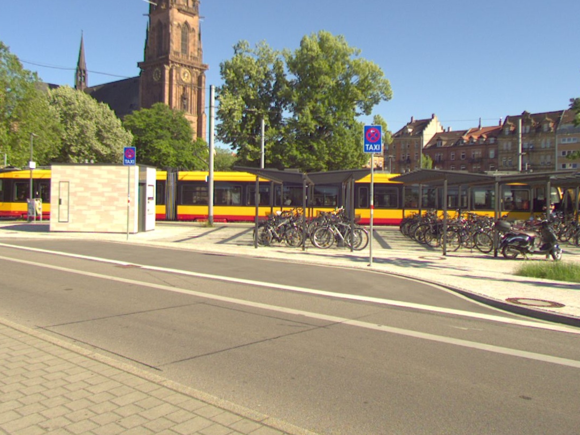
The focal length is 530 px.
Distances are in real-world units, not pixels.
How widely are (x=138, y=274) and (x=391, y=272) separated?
17.4 ft

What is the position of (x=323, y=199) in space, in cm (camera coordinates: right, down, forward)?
(200, -112, 3284)

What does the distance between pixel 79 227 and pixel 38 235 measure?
158 cm

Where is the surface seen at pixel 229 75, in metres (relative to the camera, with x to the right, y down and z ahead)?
(-6.95, -15.93, 60.23)

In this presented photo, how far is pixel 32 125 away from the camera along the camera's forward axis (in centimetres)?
6297

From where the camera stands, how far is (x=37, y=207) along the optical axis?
27510 millimetres

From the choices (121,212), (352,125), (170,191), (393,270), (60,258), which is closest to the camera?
(393,270)

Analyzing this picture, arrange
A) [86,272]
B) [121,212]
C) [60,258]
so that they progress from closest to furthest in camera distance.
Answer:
[86,272]
[60,258]
[121,212]

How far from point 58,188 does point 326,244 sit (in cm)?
1202

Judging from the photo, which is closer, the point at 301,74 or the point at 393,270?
the point at 393,270

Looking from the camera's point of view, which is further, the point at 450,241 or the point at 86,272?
the point at 450,241

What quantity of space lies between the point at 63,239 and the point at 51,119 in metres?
51.3

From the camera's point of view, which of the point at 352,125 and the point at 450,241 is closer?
the point at 450,241

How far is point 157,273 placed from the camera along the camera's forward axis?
37.0 ft

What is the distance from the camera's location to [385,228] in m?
28.1

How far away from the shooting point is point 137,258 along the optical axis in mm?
13956

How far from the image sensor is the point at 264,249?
17.0m

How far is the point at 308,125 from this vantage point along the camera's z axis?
5674cm

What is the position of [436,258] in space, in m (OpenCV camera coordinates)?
(4.21, 1.14, 15.68)

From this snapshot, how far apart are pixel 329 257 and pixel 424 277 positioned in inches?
171

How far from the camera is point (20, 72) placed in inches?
2484

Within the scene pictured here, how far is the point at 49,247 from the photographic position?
1681cm

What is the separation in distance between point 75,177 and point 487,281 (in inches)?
683
